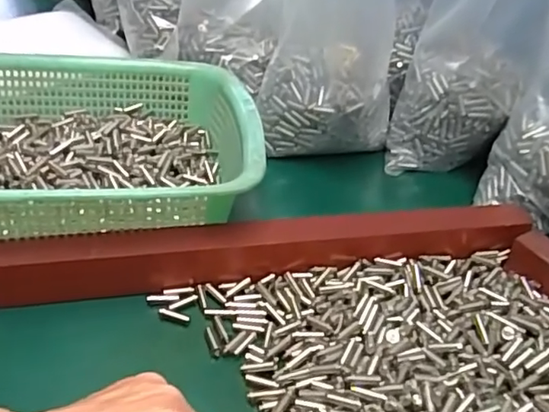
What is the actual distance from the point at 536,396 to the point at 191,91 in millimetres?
382

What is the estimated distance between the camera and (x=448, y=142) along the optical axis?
1.725 feet

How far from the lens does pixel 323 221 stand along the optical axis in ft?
1.36

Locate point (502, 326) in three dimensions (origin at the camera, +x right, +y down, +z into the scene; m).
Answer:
(0.152, 0.079, 0.373)

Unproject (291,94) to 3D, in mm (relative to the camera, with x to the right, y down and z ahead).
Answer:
(16, -104, 513)

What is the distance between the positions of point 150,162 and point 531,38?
379 mm

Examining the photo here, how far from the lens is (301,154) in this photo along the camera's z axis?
1.793 feet

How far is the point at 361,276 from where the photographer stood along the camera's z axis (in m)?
0.41

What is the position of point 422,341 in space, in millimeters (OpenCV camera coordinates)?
(96, 87, 364)

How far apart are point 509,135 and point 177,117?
31.2 centimetres

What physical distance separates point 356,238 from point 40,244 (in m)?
0.22

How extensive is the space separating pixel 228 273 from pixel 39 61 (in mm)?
276

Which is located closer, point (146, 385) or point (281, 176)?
point (146, 385)

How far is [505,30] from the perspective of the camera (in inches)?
19.96

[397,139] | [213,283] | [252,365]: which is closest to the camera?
[252,365]

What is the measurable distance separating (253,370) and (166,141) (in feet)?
0.75

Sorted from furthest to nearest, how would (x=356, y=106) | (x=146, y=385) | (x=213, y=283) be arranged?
(x=356, y=106) → (x=213, y=283) → (x=146, y=385)

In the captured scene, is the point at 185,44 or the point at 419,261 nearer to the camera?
the point at 419,261

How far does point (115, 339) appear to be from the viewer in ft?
1.31

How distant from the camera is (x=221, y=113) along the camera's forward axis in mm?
525

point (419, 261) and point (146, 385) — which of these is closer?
point (146, 385)

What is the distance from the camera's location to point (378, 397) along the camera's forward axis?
1.058ft

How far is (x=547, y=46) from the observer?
1.456 feet
